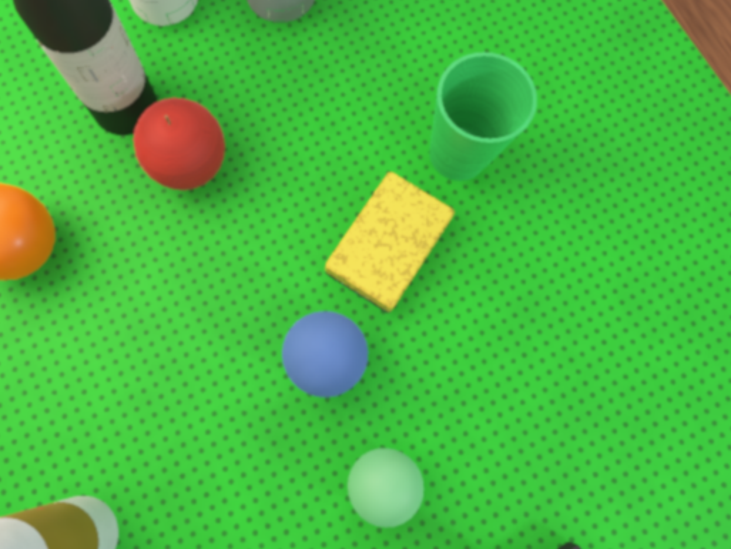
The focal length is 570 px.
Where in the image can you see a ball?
[385, 488]

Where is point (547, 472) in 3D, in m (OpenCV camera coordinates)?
(0.147, 0.161, 0.460)

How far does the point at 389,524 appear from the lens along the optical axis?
0.399 metres

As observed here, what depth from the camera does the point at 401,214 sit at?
19.00 inches

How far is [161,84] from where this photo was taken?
526mm

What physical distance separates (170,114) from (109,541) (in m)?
0.330

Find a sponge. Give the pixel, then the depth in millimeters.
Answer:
[388, 241], 475 millimeters

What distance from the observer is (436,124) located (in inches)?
18.20

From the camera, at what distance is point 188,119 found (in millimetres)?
446

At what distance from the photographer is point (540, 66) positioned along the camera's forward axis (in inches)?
22.06

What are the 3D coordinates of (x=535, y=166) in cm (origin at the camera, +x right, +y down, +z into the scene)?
(15.1, -9.6, 53.2)

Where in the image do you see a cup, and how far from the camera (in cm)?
(479, 110), 50.6 cm

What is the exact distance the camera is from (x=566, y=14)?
1.894ft

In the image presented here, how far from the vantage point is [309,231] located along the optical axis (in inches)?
19.65
